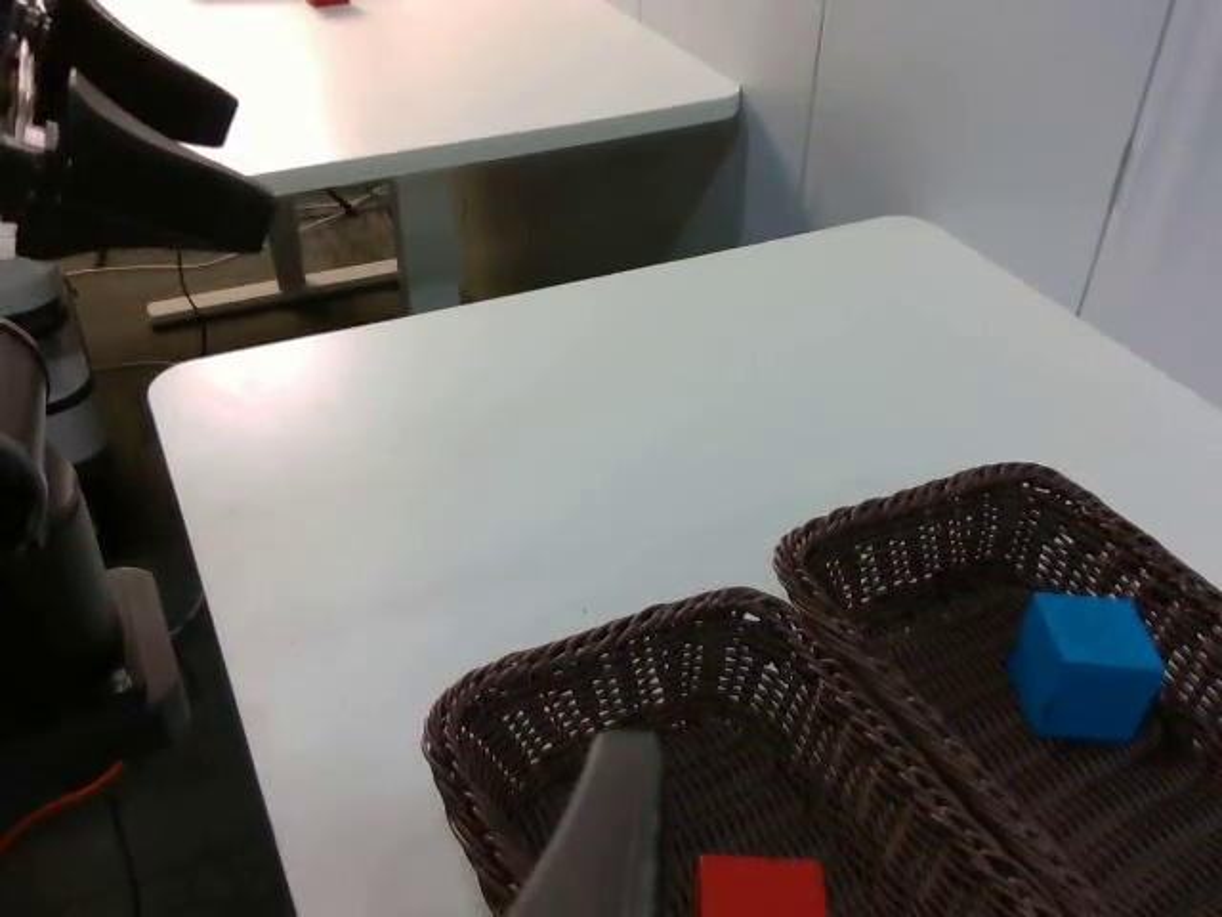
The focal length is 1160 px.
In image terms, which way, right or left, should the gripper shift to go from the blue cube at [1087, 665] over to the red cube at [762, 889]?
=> left
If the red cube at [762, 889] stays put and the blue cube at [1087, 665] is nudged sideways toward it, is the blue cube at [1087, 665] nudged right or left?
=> left
